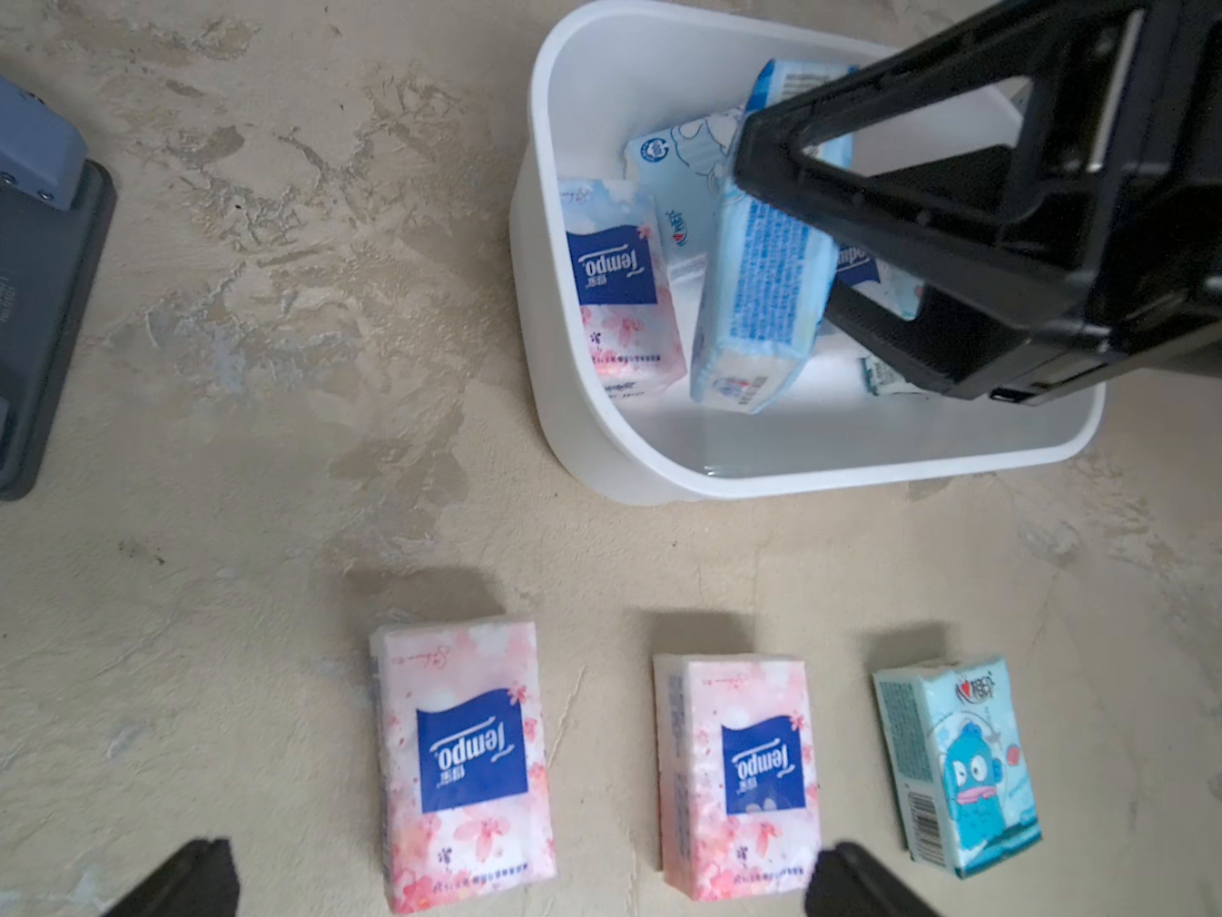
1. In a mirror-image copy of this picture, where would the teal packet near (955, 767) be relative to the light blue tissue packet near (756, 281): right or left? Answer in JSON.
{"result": "left"}
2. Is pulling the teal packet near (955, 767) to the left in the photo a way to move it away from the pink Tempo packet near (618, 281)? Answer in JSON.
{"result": "no"}
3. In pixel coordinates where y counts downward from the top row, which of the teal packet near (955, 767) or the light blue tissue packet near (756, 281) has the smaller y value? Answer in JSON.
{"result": "the light blue tissue packet"}
